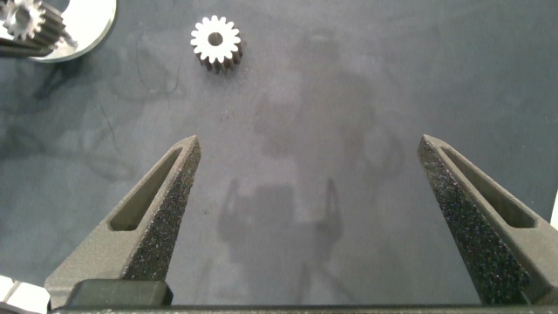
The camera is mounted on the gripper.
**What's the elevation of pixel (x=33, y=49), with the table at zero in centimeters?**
Pixel (x=33, y=49) is 4.9 cm above the table.

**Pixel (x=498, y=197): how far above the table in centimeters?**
Pixel (x=498, y=197) is 22.1 cm above the table.

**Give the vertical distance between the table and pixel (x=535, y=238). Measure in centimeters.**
Pixel (x=535, y=238) is 23.7 cm above the table.

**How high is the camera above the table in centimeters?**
The lens's height over the table is 30.8 cm.

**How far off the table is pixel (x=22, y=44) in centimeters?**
Pixel (x=22, y=44) is 5.7 cm above the table.

